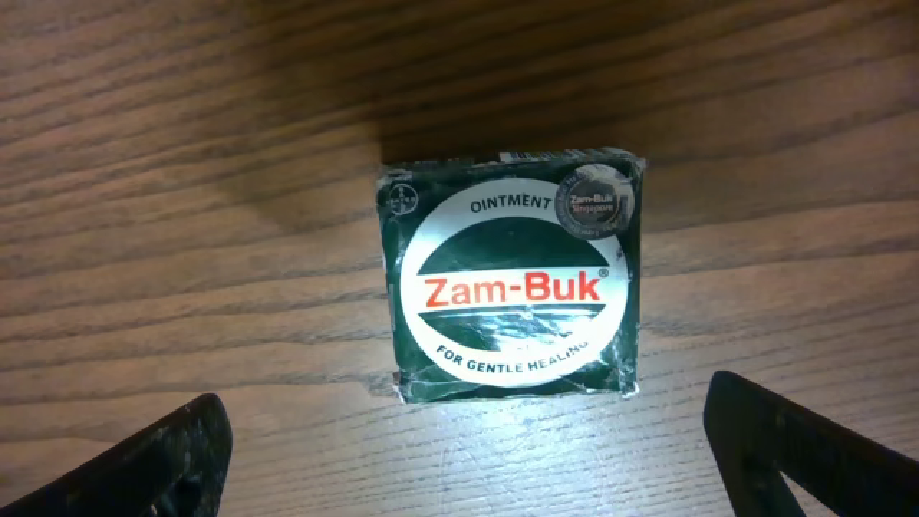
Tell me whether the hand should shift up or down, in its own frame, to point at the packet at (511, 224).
up

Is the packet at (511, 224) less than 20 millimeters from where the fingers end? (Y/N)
N

